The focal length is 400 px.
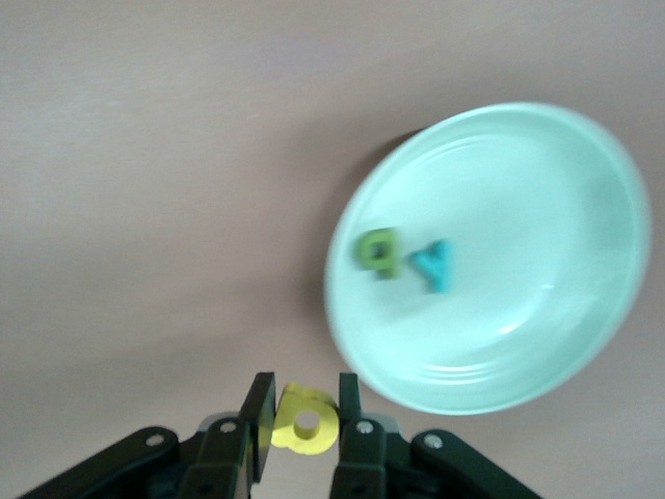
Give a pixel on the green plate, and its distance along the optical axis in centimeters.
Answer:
(539,343), 28.5 centimeters

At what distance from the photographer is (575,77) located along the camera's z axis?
0.24 m

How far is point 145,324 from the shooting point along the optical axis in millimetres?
251

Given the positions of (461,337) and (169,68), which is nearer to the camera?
(169,68)

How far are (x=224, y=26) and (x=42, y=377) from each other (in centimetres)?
24.0

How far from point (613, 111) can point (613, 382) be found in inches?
8.20

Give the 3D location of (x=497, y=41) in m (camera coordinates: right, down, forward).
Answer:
(0.091, -0.118, 0.224)

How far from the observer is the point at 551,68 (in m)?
0.23

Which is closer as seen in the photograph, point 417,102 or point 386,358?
point 417,102

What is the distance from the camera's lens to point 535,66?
23.1cm

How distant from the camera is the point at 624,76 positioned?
239mm

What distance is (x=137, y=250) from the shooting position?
0.24 meters

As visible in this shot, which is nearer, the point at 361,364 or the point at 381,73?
the point at 381,73

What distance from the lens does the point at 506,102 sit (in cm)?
23.6

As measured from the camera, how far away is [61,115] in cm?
20.8

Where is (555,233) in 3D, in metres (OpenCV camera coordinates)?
(0.144, -0.012, 0.261)

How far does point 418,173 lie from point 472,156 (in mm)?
34

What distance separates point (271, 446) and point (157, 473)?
8.29 inches
